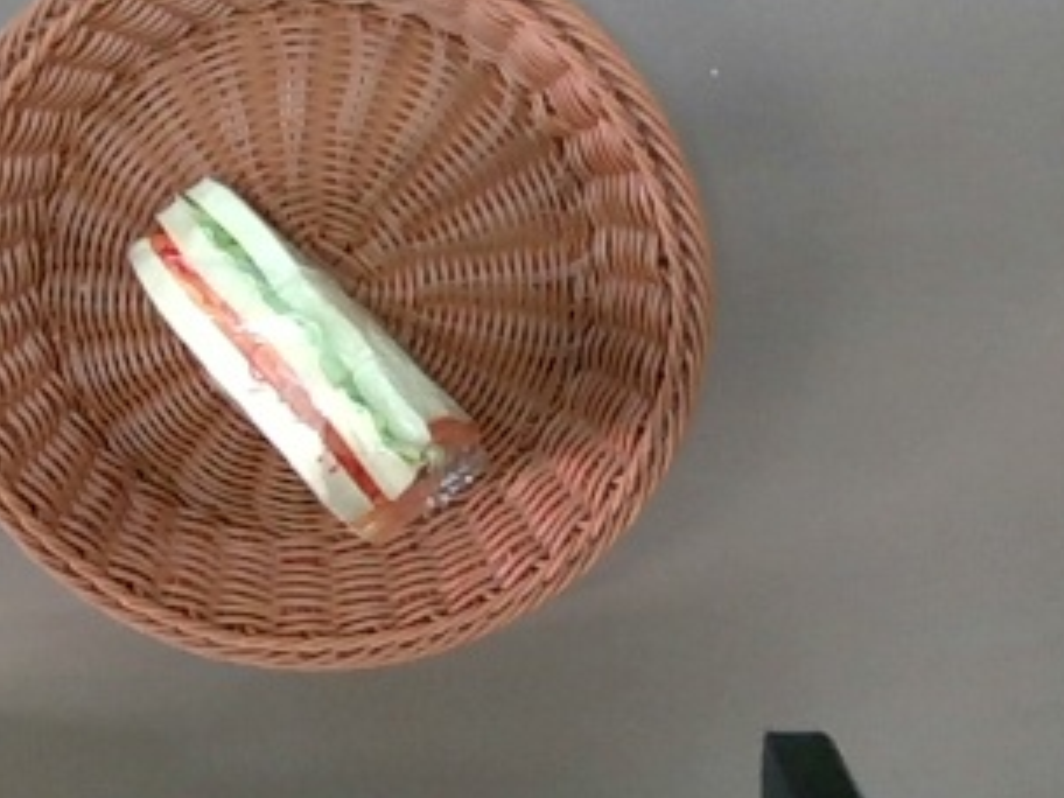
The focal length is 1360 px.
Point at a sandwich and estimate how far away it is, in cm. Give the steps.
Location: (292, 348)
Edge pixels: (247, 415), (358, 304)
Span in the image = √((358 - 247)² + (415 - 304)²) = 157 px
Real span ≈ 5.5 cm
Depth = focal length · real span / span in the image = 1360 · 5.5 / 157 = 47.6 cm
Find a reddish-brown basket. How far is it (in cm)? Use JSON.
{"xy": [432, 120], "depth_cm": 52.9}
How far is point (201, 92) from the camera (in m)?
0.52
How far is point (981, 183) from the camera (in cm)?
55.3
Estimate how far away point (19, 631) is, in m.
0.59
